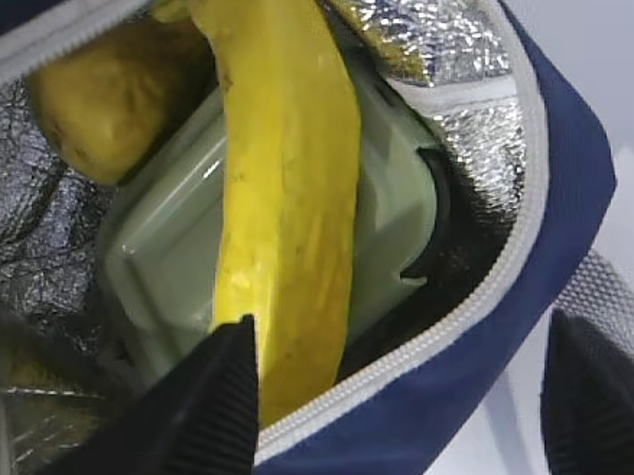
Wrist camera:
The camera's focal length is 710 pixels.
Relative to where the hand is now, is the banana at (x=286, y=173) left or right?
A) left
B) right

A) left

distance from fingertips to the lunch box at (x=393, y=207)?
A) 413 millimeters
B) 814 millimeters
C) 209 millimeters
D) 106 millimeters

D) 106 millimeters

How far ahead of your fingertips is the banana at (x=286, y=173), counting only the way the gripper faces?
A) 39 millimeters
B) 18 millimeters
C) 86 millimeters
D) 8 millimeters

C) 86 millimeters

